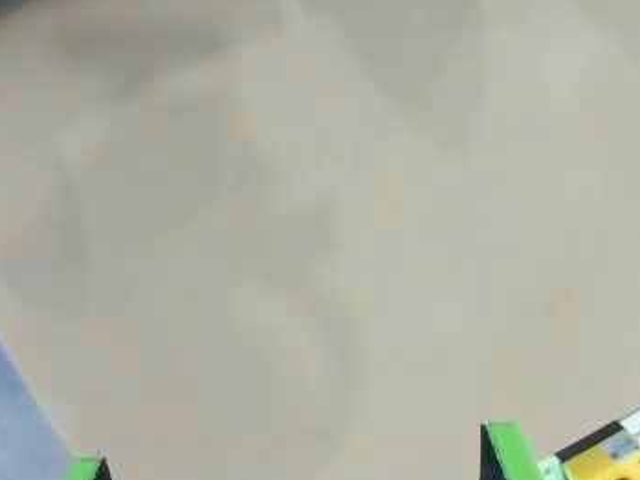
the point at (x=461, y=325) distance to camera	39.0 cm
viewer distance to the point at (x=545, y=349)	40.3 cm
depth at the point at (x=409, y=17)	34.2 cm
measured depth of the point at (x=180, y=72)	33.1 cm
the point at (x=565, y=420) depth from viewpoint	41.9 cm
Distance (the point at (x=461, y=325), the point at (x=545, y=349))	6.3 cm
